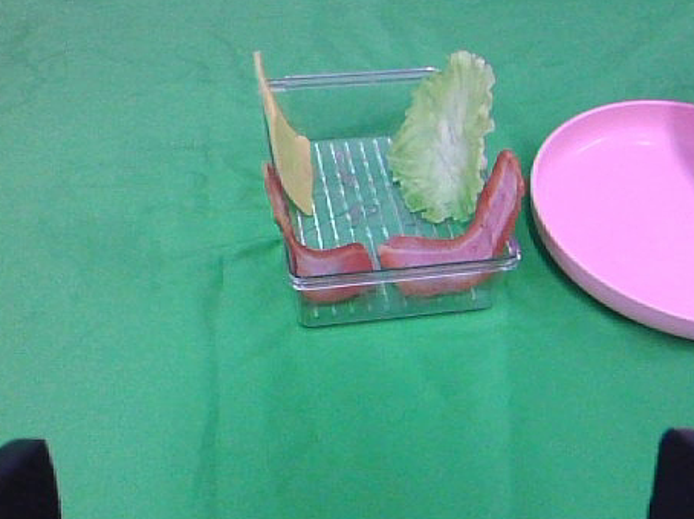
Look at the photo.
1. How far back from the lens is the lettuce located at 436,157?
19.5 inches
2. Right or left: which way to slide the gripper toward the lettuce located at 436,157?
right
